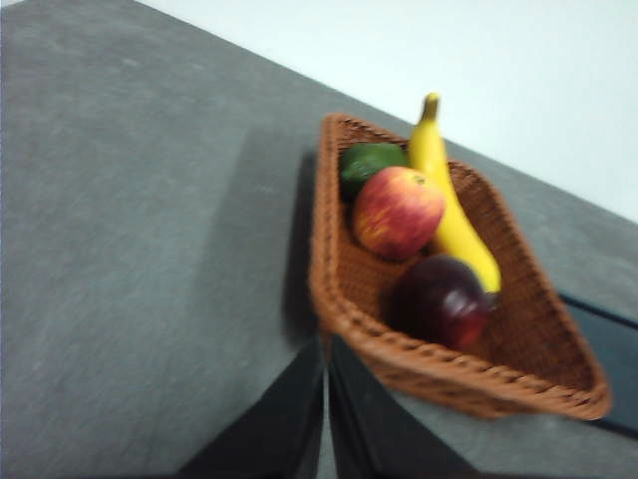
### Distance of the wicker basket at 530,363 from the gripper fingertips?
The gap from the gripper tips to the wicker basket is around 240 mm.

### How far does the arm still need to advance before the fingertips are even with the green fruit?
Measured along the approach axis, the fingertips are short of the green fruit by 292 mm.

### How far does the banana sit from the gripper fingertips?
The Euclidean distance from the gripper fingertips to the banana is 278 mm.

### What forward advance puts the fingertips level with the apple at 400,205?
To be level with the apple at 400,205, the gripper must still advance 220 mm.

### what sideways move puts the gripper in line with the apple at 400,205?
Measured left/right from the fingertips, the apple at 400,205 sits 54 mm to the right.

